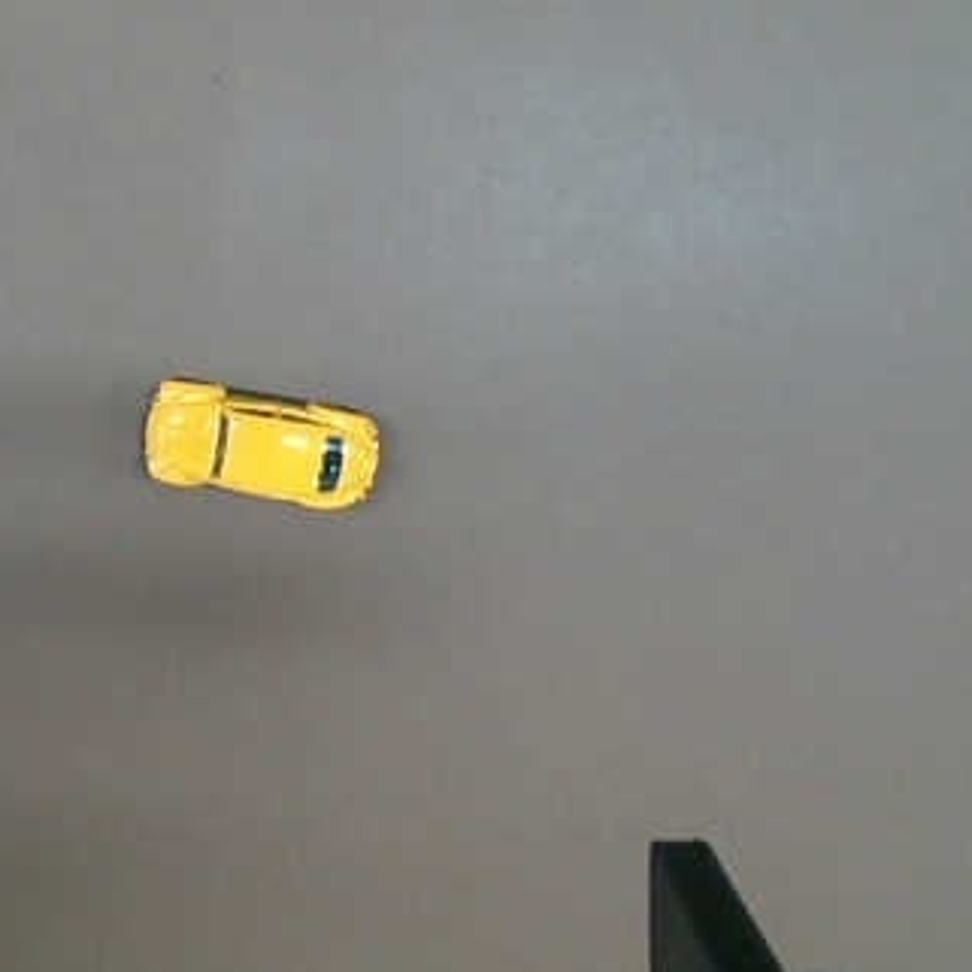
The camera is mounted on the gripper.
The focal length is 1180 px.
By how much should the gripper move forward to bring its tips level with the yellow beetle car, in inches?
Answer:
14 inches
Which way should I jog the tool to line it up with the yellow beetle car, left or right?
Answer:
left
Which way, up or down in the wrist camera picture, should the jaws move so they point straight at the yellow beetle car?
Answer:
up
